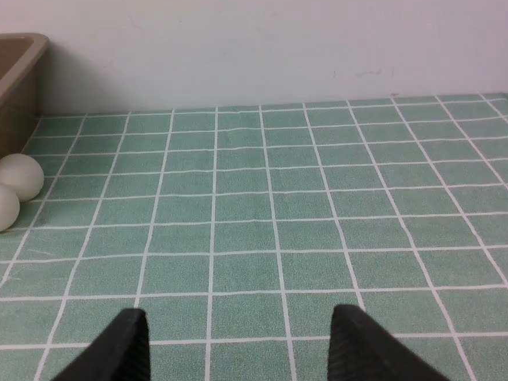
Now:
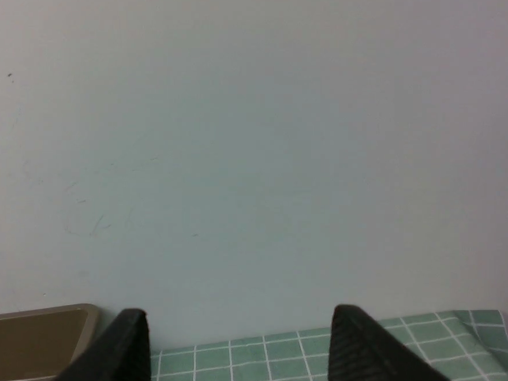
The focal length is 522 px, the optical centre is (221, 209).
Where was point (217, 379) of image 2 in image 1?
[197, 142]
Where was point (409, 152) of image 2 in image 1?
out of view
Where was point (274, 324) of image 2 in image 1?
[274, 94]
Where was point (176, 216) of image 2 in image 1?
out of view
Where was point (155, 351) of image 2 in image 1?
[123, 111]
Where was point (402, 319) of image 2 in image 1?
[437, 97]
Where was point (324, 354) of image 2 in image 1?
[334, 125]
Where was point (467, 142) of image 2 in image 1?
out of view
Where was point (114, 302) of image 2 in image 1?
[72, 39]
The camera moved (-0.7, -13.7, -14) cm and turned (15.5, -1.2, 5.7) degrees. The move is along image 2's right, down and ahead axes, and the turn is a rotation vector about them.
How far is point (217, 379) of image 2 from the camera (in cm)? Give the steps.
In image 1: (197, 142)
Lens distortion: small
Corrected for the turn = (197, 142) rotated by (-15.5, 1.2, -5.7) degrees = (208, 286)
Shift in y = 286 - 379 = -93 px
Pixels from centre = 286 - 209 = 77 px
Depth = (focal length * move down - pixels from centre * move ahead) / shift = (522 * (-13.7) - 77 * (-14)) / (-93) = (-7151.4 - (-1078)) / (-93) = -6073.4 / (-93) = 65.3 cm
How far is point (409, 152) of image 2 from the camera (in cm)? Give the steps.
In image 1: out of view, so can't triangulate
Estimated depth: about 66.7 cm
